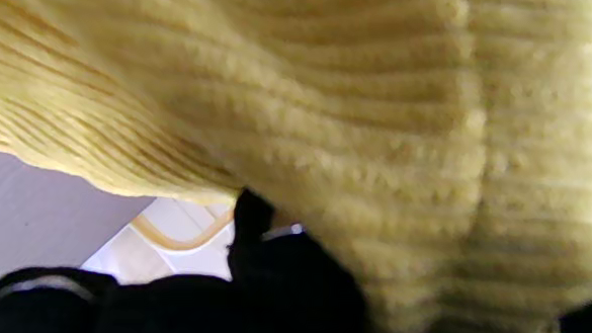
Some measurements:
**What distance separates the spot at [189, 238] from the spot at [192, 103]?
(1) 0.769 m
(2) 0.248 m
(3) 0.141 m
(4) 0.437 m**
4

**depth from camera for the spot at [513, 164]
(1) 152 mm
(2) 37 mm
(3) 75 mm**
3

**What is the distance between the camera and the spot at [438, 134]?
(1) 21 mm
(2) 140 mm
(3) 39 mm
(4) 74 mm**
4

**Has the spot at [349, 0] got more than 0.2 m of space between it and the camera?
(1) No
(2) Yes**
1

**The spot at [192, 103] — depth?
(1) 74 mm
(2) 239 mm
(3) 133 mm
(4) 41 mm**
1

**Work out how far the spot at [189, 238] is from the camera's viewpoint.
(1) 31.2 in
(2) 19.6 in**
2

